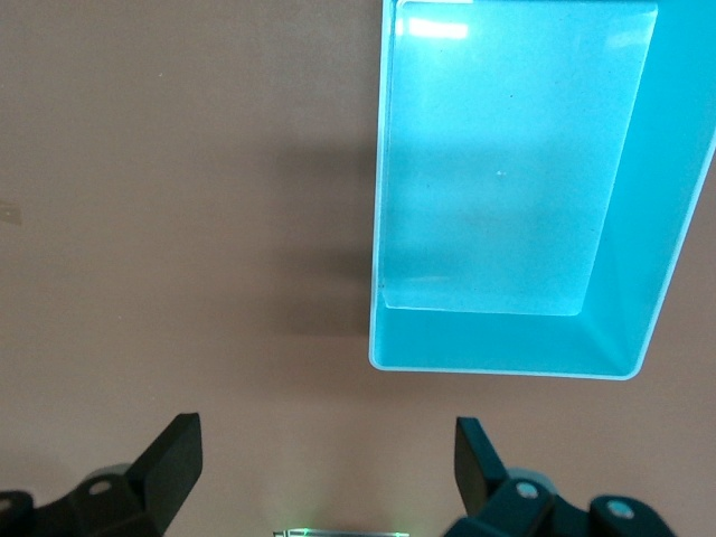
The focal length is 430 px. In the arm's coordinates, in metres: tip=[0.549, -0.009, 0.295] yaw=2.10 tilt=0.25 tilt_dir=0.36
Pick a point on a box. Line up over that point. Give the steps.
Box: at (671, 224)
Going straight down, the gripper lands at: (359, 225)
Error right in the picture ≈ 0.252 m
Error up in the picture ≈ 0.025 m
Picture right, in the arm's axes = (cos(yaw), sin(yaw)) = (cos(2.10), sin(2.10)) = (-0.505, 0.863)
Picture up, in the arm's axes = (-sin(yaw), cos(yaw)) = (-0.863, -0.505)
Move = error right * picture right + error up * picture up = 0.252 * (-0.505, 0.863) + 0.025 * (-0.863, -0.505) = (-0.149, 0.205) m
Target = tip + move = (0.549, -0.009) + (-0.149, 0.205) = (0.400, 0.196) m
Distance to move = sqrt((-0.149)^2 + 0.205^2) = 0.253 m
Lined up before moving (within 0.02 m)? 0.253 >= 0.02, so no
